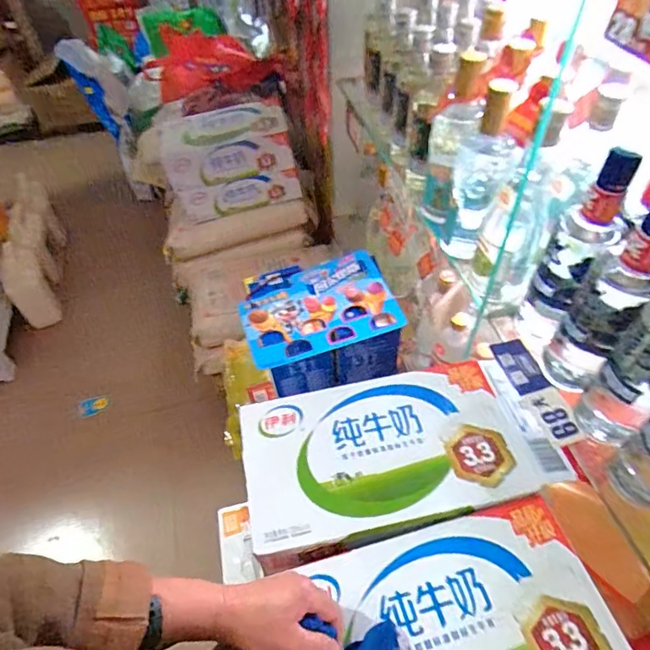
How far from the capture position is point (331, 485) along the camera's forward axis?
58.6 cm

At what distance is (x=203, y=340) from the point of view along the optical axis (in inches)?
49.95

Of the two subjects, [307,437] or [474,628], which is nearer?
[474,628]

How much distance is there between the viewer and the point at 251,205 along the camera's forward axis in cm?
136.3

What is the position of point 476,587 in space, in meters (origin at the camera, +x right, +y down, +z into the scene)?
(0.161, 0.281, 0.517)

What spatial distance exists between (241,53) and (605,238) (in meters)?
1.447

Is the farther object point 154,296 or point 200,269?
point 154,296

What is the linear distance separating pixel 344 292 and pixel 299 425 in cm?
41.8

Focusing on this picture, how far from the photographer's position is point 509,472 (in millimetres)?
584

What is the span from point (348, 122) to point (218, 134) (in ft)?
1.201

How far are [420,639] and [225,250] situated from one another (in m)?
1.132

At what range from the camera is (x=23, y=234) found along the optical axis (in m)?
1.632

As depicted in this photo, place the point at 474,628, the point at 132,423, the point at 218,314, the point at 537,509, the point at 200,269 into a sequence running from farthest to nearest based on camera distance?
the point at 132,423, the point at 200,269, the point at 218,314, the point at 537,509, the point at 474,628

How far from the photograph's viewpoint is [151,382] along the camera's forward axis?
1.571 m

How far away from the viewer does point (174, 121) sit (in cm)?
136.0

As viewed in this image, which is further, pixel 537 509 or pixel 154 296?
pixel 154 296

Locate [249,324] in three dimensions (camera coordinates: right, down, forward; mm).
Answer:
(-151, -1, 963)

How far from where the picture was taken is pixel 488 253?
0.621 m

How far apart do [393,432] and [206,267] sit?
0.943 m

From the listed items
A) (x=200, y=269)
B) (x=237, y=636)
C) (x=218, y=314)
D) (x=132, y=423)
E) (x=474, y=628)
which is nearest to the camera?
(x=237, y=636)

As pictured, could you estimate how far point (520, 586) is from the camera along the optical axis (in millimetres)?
516

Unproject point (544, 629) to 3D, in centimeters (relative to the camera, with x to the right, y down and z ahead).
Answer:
(22.2, 30.8, 48.9)

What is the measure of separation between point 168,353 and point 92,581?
125.6 cm
